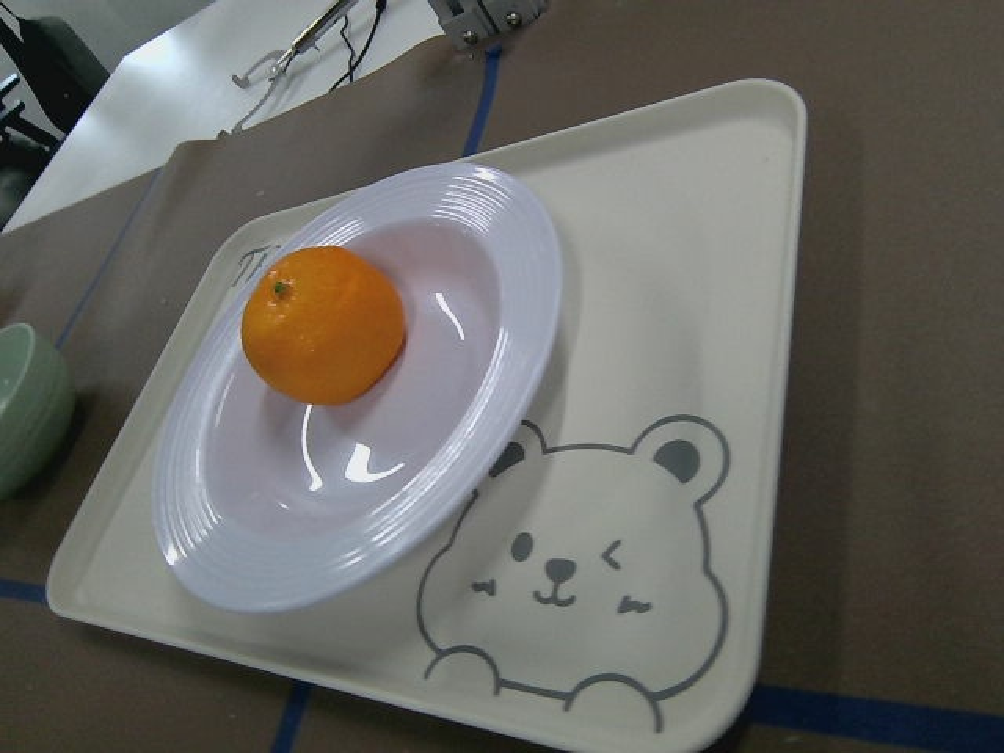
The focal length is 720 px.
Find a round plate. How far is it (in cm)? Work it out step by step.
Pixel: (504, 298)
Edge pixels: (187, 587), (526, 188)
Span in pixels = √((526 - 187)² + (587 - 188)²) = 524 px
Real span ≈ 23.0 cm
Depth = focal length · real span / span in pixels = 720 · 23.0 / 524 = 31.6 cm
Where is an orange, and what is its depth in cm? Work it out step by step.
Pixel: (322, 322)
Edge pixels: (266, 382), (378, 270)
Span in pixels = √((378 - 266)² + (382 - 270)²) = 158 px
Real span ≈ 7.2 cm
Depth = focal length · real span / span in pixels = 720 · 7.2 / 158 = 32.8 cm
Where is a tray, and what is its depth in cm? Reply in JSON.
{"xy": [692, 283], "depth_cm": 28.1}
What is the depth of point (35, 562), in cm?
43.4
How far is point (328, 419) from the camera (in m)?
0.353
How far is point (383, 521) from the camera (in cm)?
27.4
